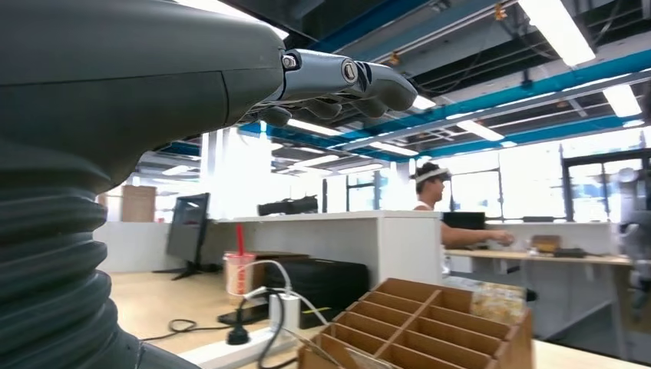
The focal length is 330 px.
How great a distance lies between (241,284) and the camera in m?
0.937
